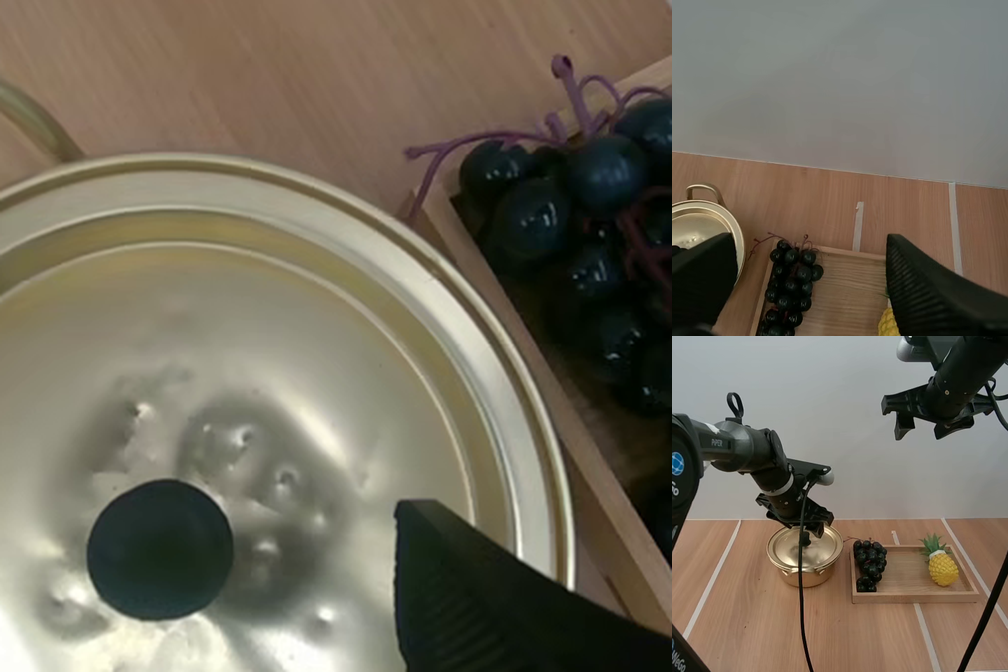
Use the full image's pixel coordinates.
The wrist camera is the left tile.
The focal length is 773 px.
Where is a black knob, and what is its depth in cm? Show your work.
Pixel: (158, 550)
Edge pixels: (161, 480), (161, 621)
Apparent size = 621 − 480 = 141 px
Physical size ≈ 2.5 cm
Depth = focal length × physical size / apparent size = 773 × 2.5 / 141 = 13.7 cm
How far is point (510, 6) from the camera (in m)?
0.265
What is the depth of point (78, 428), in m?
0.167
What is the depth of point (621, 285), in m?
0.205
